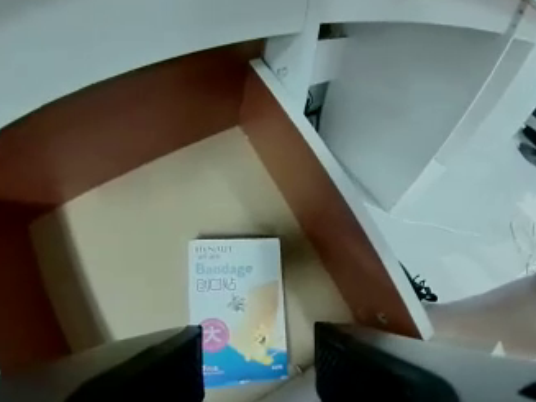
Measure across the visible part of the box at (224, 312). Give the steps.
True span ~ 8.7 cm
Edges: (188, 316), (283, 308)
Apparent span = sqrt((283 - 188)**2 + (316 - 308)**2) = 95 px
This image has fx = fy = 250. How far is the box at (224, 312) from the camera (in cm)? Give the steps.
Depth = focal length * true span / apparent span = 250 * 8.7 / 95 = 22.9 cm
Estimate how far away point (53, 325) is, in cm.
18.5
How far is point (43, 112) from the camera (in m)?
0.133
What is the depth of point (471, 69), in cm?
40.3
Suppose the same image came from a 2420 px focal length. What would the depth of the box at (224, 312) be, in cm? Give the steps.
Depth = focal length * true span / apparent span = 2420 * 8.7 / 95 = 221.6 cm
